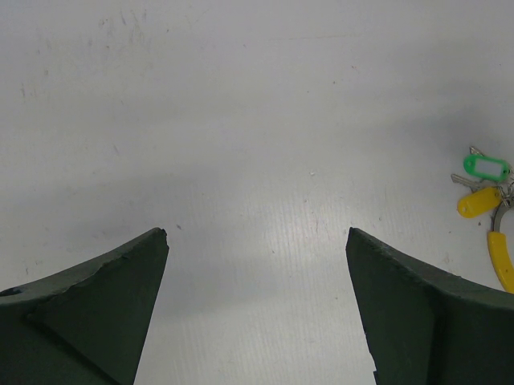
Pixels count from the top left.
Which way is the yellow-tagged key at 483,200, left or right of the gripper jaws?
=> Right, judging by the image.
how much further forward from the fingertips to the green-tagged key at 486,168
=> About 15.4 centimeters.
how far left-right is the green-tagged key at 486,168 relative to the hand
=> 23.9 centimeters right to line up with the green-tagged key at 486,168.
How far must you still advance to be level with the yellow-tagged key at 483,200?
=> That'd be 12.4 centimeters.
